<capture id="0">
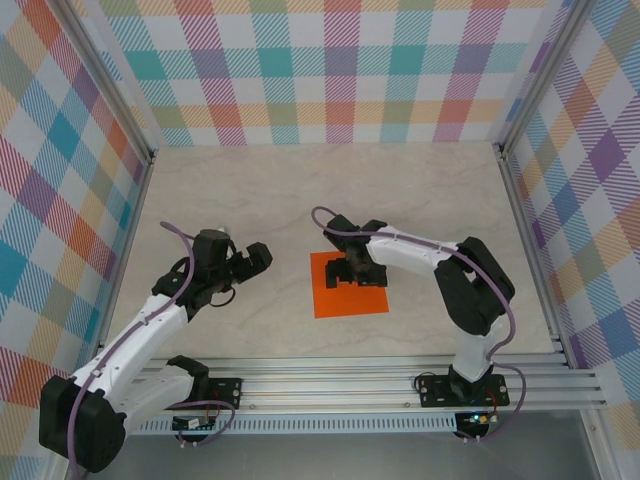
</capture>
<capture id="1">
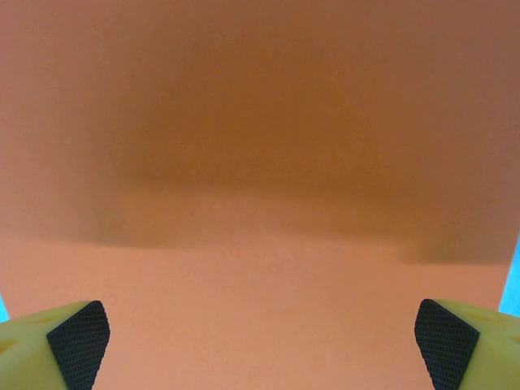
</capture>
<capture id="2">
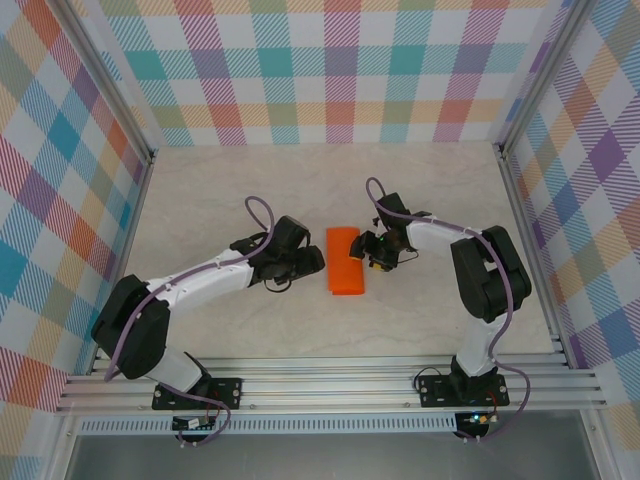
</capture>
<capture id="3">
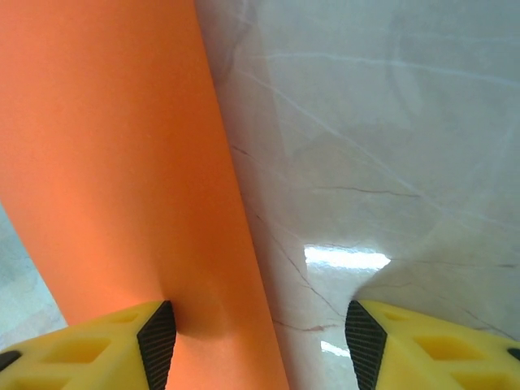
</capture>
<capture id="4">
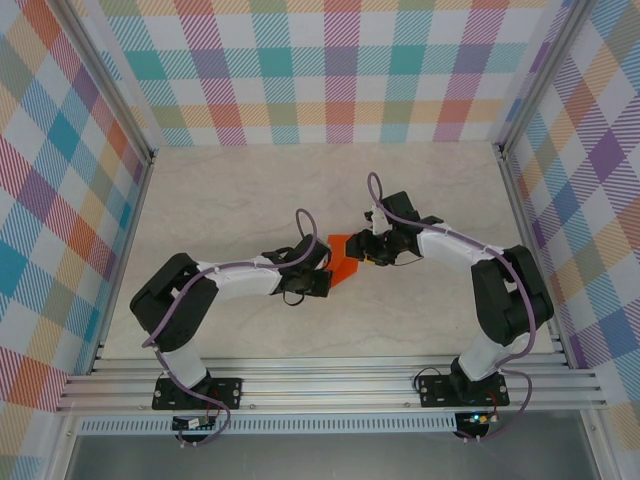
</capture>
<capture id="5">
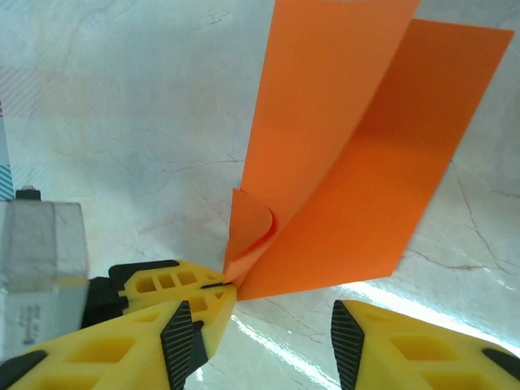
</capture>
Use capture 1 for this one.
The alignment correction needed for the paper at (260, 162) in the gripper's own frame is 0 centimeters left and 4 centimeters up.
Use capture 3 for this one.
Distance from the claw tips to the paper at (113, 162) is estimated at 6 centimeters.
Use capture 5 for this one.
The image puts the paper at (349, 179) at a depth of 14 centimeters.
